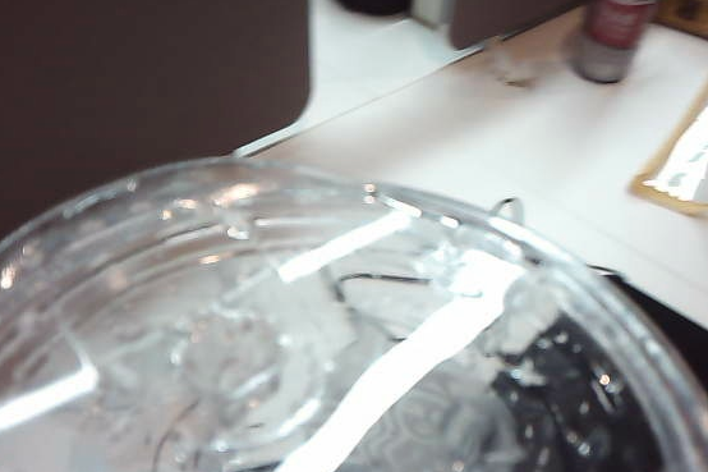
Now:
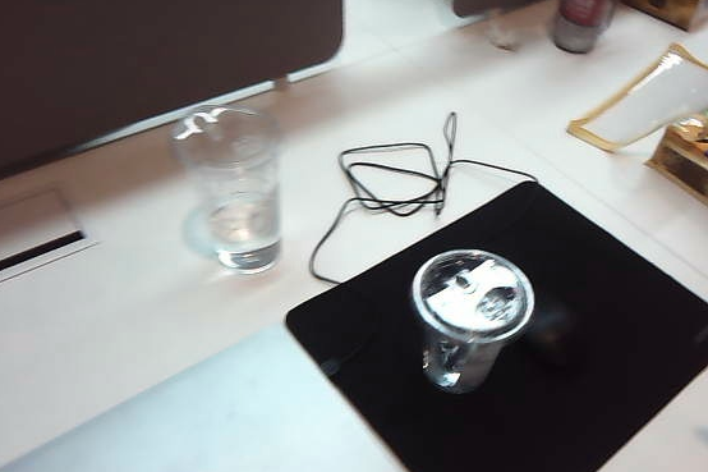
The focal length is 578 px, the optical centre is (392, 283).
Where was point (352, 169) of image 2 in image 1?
[347, 284]
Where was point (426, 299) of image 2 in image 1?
out of view
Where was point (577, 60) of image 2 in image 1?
[609, 93]
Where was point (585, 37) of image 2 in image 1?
[618, 63]
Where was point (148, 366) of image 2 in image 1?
out of view
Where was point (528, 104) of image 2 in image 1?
[567, 158]
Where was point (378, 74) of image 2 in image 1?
[361, 135]
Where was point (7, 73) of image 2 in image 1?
out of view
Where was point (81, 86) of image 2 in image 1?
out of view
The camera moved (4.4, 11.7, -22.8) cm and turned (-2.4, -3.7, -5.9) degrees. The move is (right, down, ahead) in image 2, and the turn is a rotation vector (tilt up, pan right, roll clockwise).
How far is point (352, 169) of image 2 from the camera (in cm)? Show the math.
In image 1: (347, 284)
Lens distortion: small
Corrected for the turn = (347, 284) rotated by (2.4, 3.7, 5.9) degrees = (386, 257)
Disparity in y = 257 - 169 = 88 px
Pixels from centre = 257 - 283 = -26 px
Depth = (focal length · move down - pixels from centre · move ahead) / disparity = (578 · 11.7 - (-26) · (-22.8)) / 88 = (6762.6 - 592.8) / 88 = 6169.8 / 88 = 70.1 cm
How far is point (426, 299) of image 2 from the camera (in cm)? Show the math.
In image 1: out of view, so can't triangulate
Depth ≈ 44.3 cm
